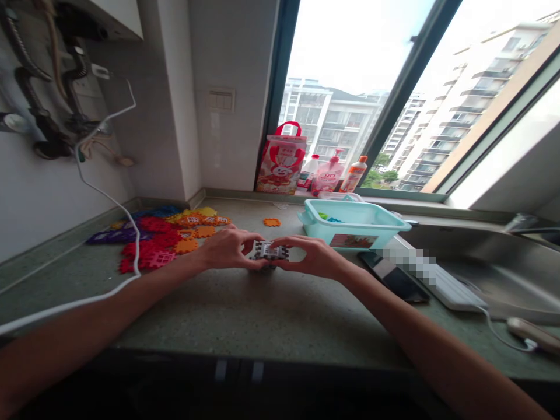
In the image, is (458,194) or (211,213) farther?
(458,194)

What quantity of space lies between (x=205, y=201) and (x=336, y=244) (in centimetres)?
52.1

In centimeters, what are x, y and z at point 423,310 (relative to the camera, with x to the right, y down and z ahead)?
(26.9, 25.2, 38.6)

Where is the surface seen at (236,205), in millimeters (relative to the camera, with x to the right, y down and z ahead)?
(-175, -25, 700)

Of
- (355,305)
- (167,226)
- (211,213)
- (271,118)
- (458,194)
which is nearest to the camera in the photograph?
(355,305)

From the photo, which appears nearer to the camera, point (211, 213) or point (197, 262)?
point (197, 262)

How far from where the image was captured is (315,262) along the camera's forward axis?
0.32 meters

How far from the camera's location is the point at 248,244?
0.37 m

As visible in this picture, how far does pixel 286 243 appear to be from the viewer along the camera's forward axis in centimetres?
34.2

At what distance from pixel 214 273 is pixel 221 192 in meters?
0.50

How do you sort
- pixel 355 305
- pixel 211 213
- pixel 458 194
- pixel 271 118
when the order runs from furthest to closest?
pixel 458 194 > pixel 271 118 > pixel 211 213 > pixel 355 305

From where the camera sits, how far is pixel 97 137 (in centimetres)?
36.3

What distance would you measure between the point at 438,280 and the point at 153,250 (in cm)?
63.3

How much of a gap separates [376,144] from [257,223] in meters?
0.64

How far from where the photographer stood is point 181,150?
48.7 cm

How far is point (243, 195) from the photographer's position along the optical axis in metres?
0.77

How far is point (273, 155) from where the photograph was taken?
601 mm

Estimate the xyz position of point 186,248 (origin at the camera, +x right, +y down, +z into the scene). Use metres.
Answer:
(-0.232, 0.124, 0.419)

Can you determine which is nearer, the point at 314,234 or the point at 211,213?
the point at 314,234

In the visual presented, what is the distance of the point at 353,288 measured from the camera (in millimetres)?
321

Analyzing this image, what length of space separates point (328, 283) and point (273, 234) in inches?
8.55

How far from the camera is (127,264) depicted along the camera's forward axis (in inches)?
13.80

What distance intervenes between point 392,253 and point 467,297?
170 millimetres
